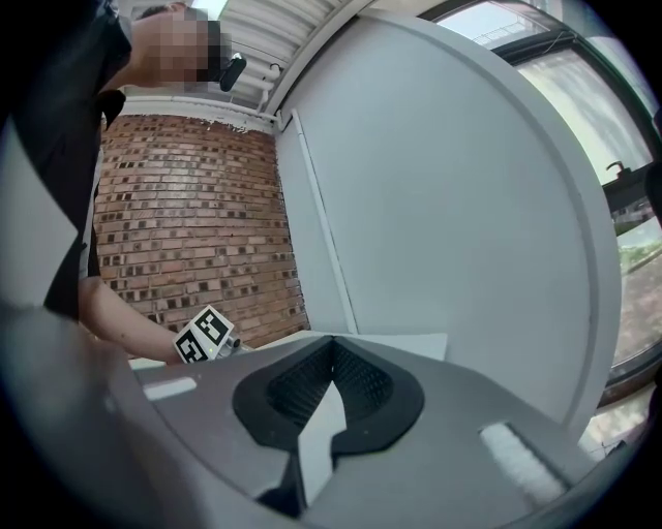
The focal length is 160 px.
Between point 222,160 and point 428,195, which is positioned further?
point 222,160

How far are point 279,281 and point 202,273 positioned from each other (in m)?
0.446

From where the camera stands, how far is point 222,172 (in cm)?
84.4

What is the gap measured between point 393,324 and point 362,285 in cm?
20.4

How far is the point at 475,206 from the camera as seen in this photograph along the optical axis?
33.9 cm

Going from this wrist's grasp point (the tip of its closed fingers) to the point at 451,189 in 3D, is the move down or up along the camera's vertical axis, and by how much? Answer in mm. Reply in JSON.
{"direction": "up", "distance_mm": 268}

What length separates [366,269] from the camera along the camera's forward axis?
2.085 ft

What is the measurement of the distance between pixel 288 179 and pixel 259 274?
71.7 cm

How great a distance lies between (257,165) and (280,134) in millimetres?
423

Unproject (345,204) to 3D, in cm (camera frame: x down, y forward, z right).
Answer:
(-26.1, 68.6, 5.3)

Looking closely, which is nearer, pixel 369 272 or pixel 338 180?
pixel 369 272

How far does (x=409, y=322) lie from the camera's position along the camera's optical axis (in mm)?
513

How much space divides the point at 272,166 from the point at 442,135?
1209 mm

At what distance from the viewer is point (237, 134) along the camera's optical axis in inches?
37.91

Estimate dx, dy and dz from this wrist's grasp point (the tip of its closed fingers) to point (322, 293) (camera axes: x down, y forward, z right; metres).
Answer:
(0.130, 0.752, -0.061)

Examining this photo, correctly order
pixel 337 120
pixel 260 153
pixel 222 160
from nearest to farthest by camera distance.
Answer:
pixel 337 120 → pixel 222 160 → pixel 260 153

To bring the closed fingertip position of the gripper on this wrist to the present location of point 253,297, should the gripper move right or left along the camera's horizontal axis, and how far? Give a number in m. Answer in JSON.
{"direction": "left", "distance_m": 0.449}

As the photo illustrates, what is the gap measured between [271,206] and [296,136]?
0.554m

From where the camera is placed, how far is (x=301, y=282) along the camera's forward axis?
39.94 inches

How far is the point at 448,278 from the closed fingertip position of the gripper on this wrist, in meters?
0.469

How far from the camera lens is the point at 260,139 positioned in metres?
1.103

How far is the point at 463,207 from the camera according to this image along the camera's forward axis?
1.190 ft

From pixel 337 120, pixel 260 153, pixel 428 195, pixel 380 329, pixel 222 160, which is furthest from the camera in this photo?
pixel 260 153

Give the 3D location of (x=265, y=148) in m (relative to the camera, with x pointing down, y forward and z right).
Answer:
(-0.986, 1.123, -0.602)

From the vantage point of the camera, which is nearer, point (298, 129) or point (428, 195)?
point (428, 195)

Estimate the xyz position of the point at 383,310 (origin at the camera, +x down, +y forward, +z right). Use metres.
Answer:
(0.196, 0.590, 0.194)

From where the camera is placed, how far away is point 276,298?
90.4 cm
